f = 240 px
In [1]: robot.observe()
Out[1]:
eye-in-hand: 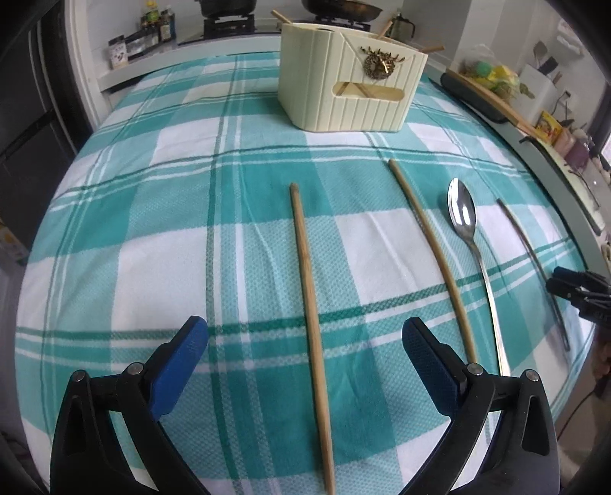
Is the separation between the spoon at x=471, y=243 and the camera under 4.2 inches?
no
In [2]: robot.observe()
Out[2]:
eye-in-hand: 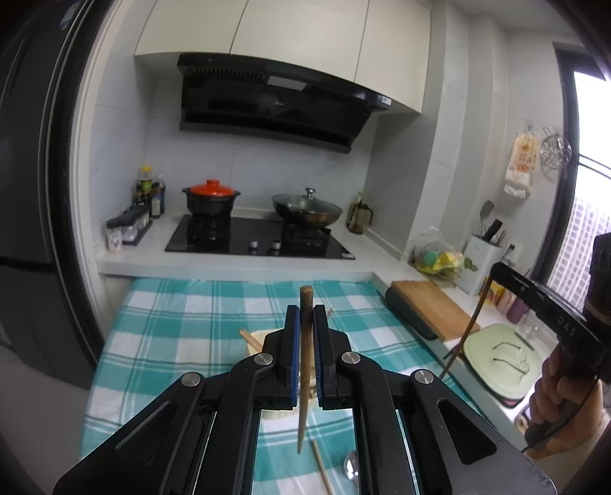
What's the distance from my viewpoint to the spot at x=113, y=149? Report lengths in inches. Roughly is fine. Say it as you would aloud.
twenty-two inches
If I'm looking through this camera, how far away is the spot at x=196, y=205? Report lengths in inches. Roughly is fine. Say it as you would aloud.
thirty-three inches
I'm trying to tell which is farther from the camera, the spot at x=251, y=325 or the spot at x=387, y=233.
the spot at x=387, y=233
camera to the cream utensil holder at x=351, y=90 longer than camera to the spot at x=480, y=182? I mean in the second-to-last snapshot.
no
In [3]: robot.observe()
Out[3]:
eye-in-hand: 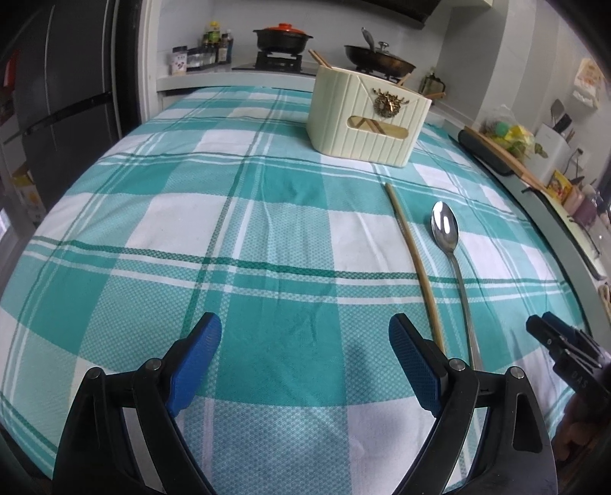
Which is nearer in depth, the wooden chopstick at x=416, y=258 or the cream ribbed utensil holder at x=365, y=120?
the wooden chopstick
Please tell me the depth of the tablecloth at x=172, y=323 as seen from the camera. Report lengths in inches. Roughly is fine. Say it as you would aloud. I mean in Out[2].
twenty inches
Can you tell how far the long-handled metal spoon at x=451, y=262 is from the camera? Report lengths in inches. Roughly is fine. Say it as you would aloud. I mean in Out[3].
eight inches
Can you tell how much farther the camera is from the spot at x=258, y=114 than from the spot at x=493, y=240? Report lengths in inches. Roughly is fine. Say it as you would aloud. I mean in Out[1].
three inches
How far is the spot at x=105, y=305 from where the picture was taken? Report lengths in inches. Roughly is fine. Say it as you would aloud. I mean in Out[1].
five inches
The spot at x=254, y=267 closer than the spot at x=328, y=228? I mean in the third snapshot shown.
yes
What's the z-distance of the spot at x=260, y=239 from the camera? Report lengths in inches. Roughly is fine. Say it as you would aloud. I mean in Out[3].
seven inches
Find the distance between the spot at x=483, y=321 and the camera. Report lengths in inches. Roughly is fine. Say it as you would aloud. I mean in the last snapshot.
six inches
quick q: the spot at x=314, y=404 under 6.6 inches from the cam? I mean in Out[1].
yes
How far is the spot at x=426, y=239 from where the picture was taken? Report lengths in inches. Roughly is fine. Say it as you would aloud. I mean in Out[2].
thirty-eight inches
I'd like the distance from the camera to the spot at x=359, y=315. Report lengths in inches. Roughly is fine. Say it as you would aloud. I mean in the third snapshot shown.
six inches
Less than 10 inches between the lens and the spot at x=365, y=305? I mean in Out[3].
yes
